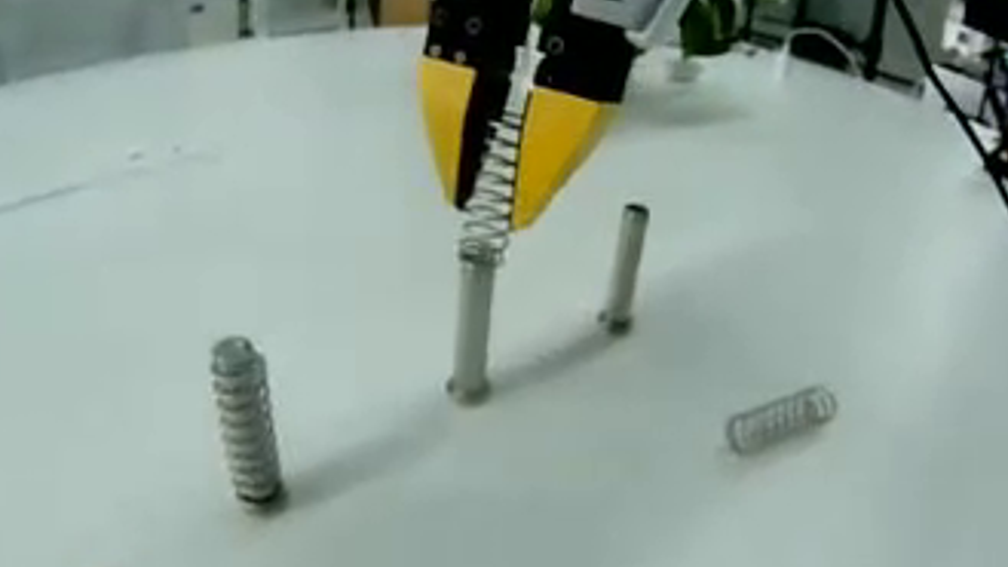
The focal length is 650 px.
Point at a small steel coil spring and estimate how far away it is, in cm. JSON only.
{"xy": [491, 209], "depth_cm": 20.3}
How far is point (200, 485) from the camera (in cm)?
19.7
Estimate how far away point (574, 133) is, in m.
0.18
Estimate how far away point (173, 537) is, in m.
0.18
